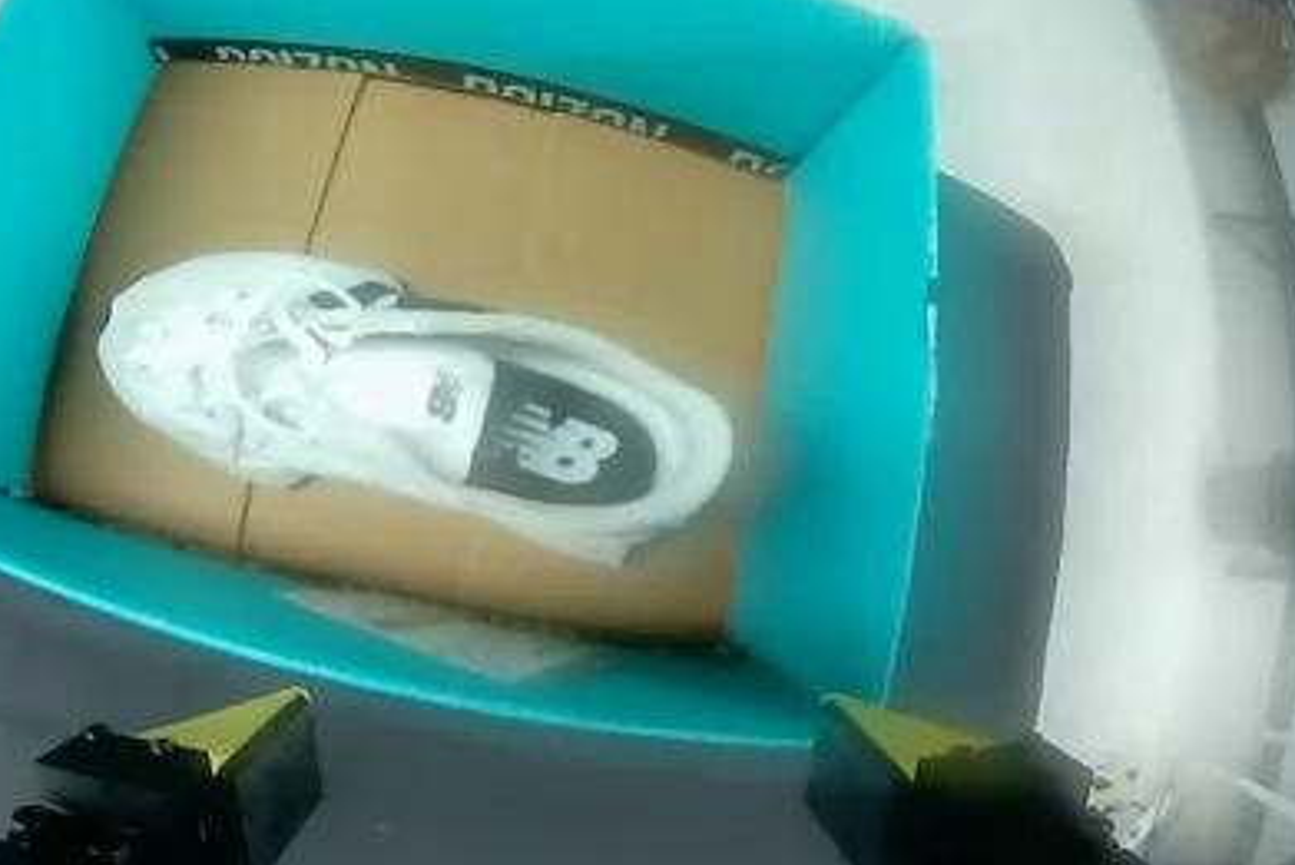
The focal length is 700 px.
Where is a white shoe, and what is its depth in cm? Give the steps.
Location: (289, 369)
Edge pixels: (394, 490), (436, 306)
Apparent size = √((436 − 394)² + (490 − 306)²) = 189 px
Real size ≈ 7.1 cm
Distance = focal length × real size / apparent size = 700 × 7.1 / 189 = 26.3 cm
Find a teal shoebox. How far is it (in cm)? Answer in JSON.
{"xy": [673, 31], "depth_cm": 27.4}
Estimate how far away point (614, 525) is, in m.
0.267
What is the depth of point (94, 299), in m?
0.319
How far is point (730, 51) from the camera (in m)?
0.279
